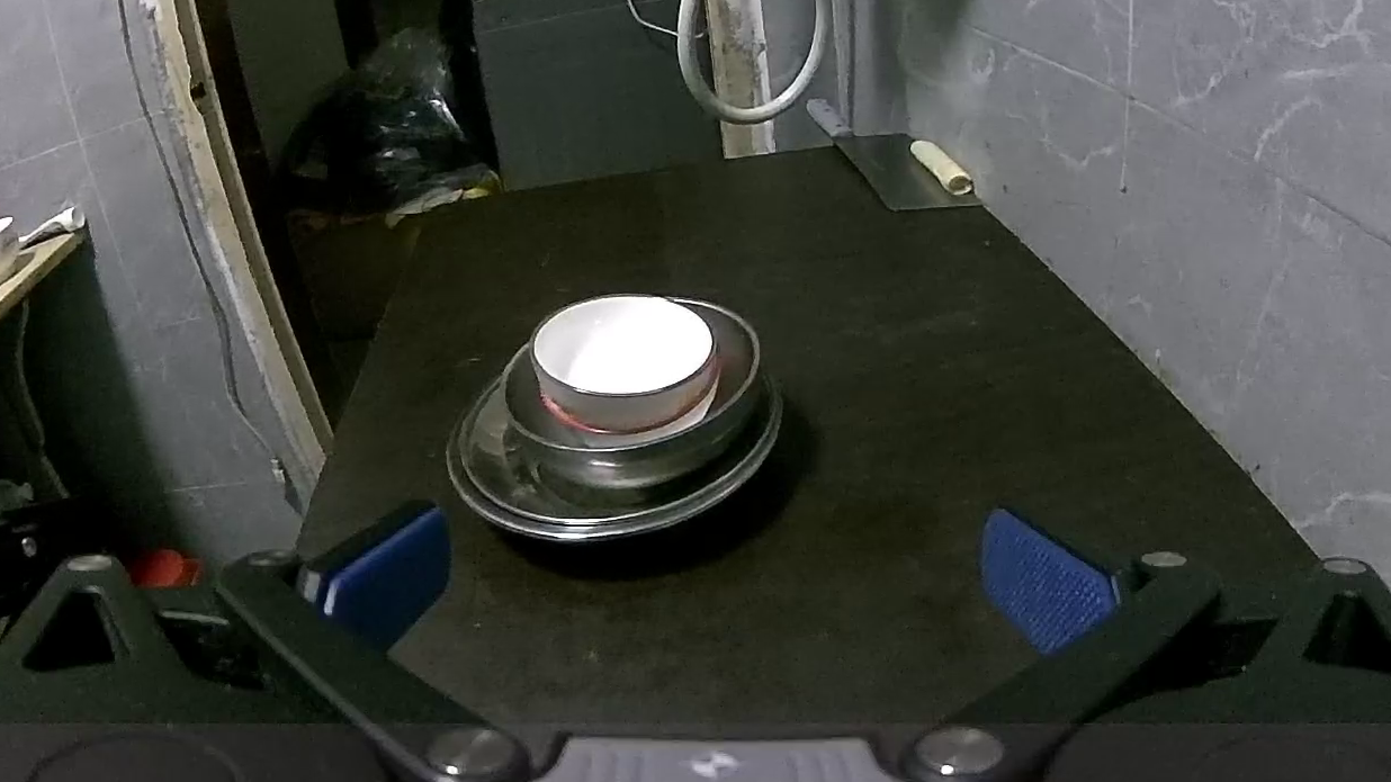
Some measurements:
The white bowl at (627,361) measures 8.2 centimetres across.
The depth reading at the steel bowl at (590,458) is 35.4 centimetres.
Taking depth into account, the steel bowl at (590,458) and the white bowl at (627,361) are 4.9 centimetres apart.
